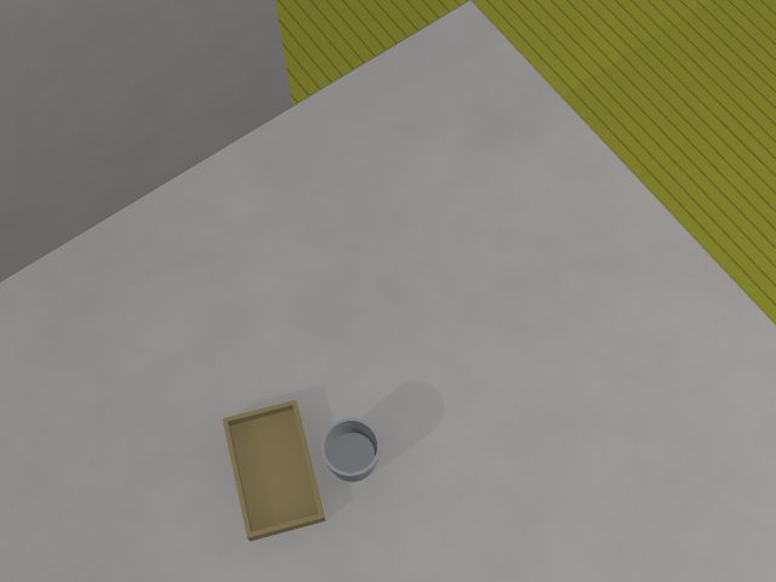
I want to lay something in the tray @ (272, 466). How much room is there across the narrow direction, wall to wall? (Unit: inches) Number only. 1.4
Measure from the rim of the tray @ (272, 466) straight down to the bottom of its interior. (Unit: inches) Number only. 0.3
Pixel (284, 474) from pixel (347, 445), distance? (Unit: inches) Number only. 1.5
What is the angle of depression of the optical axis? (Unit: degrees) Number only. 67
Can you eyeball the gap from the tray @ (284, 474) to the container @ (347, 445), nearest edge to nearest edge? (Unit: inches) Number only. 0.3
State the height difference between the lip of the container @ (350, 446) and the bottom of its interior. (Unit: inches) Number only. 0.7
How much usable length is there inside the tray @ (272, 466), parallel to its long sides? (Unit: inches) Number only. 2.4
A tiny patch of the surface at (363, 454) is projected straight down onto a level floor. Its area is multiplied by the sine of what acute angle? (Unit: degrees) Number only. 90
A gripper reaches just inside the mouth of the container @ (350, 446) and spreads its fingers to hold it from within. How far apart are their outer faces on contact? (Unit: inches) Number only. 1.1
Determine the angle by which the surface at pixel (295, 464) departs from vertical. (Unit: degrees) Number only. 90
